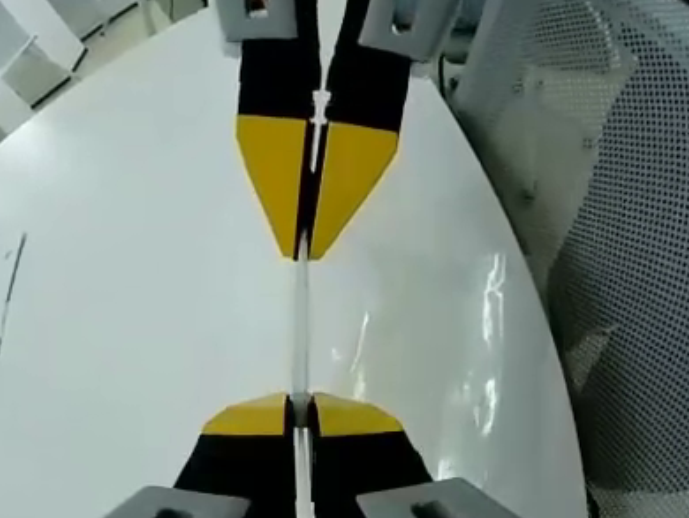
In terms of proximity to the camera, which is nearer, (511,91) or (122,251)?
(511,91)

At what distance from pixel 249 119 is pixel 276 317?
0.168m

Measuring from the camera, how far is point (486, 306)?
0.227 m

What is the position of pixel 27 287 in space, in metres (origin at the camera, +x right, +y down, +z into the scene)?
(-0.406, 0.049, 0.359)

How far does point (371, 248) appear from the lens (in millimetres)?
266

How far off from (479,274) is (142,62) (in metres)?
0.665

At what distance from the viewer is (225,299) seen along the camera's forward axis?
27.8 centimetres

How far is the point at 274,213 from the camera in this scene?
0.138 meters

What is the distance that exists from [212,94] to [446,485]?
0.464 metres

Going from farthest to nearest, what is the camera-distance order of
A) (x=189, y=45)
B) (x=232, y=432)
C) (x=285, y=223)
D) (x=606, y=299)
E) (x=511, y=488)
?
(x=189, y=45), (x=606, y=299), (x=511, y=488), (x=285, y=223), (x=232, y=432)

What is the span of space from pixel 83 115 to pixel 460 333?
0.693m

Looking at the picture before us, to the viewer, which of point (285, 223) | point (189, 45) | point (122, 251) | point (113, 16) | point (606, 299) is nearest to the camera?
point (285, 223)

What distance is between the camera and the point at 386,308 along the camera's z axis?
0.803 feet

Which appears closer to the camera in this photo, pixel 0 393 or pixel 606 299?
pixel 606 299

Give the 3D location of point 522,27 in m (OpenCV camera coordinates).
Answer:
(0.131, -0.155, 0.206)

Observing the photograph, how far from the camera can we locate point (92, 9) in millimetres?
2975

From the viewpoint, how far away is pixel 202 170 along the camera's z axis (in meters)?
0.352

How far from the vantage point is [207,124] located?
0.386 m

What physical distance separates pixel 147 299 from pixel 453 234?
25.8 centimetres

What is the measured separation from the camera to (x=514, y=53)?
0.222 meters

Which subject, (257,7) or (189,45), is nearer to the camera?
(257,7)

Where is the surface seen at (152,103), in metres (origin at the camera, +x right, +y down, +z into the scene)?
(-0.272, -0.221, 0.454)

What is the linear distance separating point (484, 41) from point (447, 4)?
176 millimetres
